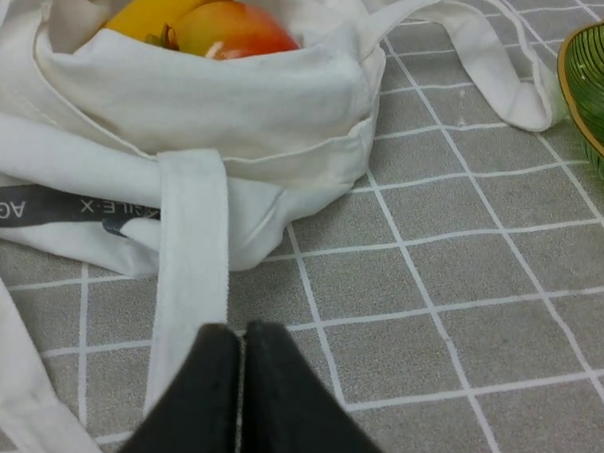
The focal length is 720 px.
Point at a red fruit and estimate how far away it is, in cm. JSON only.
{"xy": [228, 30], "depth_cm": 33.6}
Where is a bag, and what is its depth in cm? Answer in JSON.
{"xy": [132, 155], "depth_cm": 29.6}
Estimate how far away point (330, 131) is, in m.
0.326
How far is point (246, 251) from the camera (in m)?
0.282
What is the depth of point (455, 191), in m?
0.354
